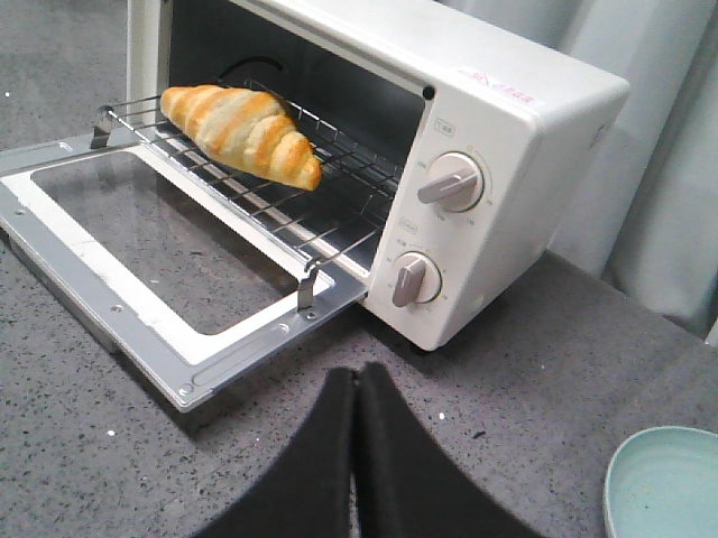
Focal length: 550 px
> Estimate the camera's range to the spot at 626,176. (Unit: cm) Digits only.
56
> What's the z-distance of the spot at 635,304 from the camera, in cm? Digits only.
57
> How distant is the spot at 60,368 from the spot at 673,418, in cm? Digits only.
45
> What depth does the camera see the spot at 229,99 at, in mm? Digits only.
419
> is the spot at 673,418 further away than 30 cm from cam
yes
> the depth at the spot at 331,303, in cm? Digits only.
39
